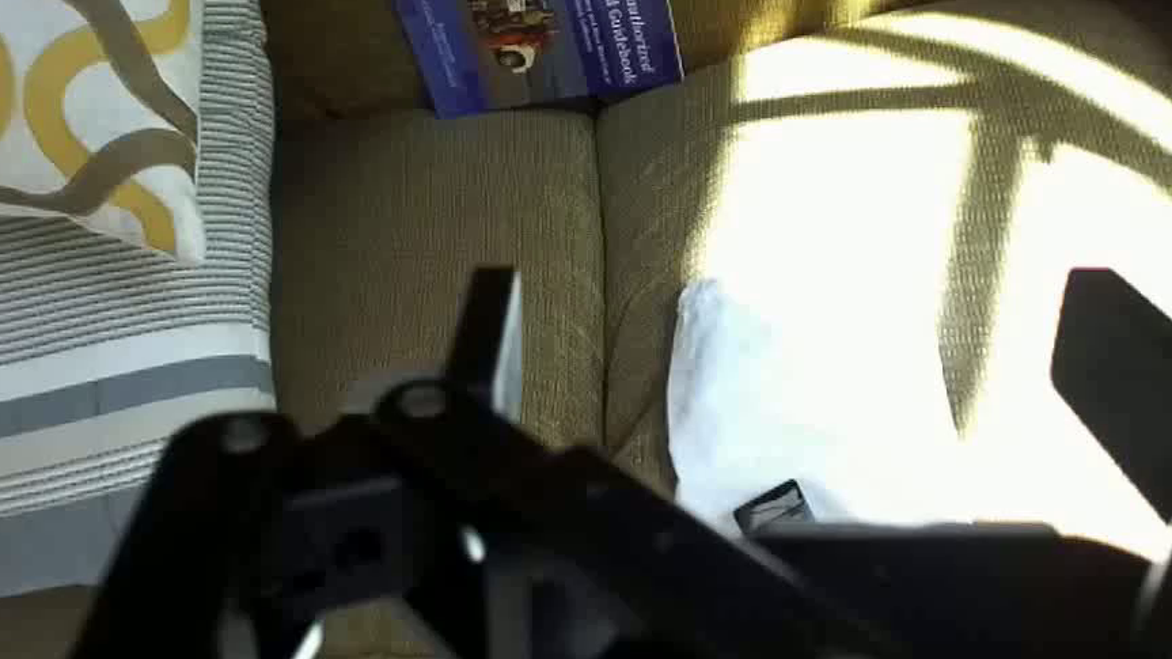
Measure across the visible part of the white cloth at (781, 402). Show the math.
True size: about 17.7 cm
Endpoints: (668, 407), (945, 396)
Size in pixels = sqrt((945 - 668)^2 + (407 - 396)^2) = 277 px
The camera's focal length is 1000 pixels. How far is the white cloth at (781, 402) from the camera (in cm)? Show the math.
Depth = focal length * true size / size in pixels = 1000 * 17.7 / 277 = 63.9 cm
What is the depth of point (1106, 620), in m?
0.09
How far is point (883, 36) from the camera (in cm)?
78.3
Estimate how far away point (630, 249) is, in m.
0.79
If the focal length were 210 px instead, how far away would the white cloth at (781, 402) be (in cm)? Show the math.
Depth = focal length * true size / size in pixels = 210 * 17.7 / 277 = 13.4 cm
